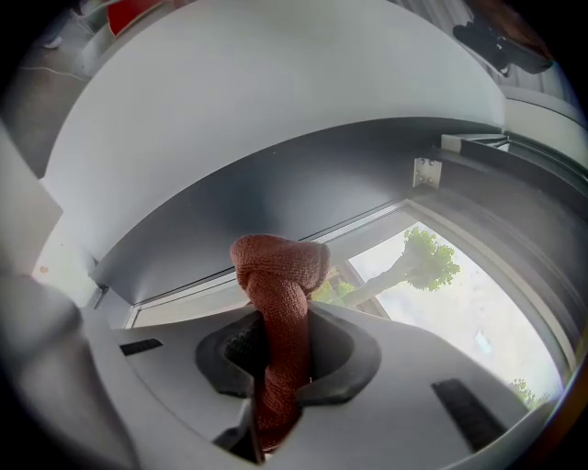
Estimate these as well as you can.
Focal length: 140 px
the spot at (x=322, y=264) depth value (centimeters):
9.0
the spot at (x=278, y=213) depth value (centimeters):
17.1
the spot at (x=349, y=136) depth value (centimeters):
14.0
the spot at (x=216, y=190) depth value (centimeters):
14.4
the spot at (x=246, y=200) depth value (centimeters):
15.5
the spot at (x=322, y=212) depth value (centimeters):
18.3
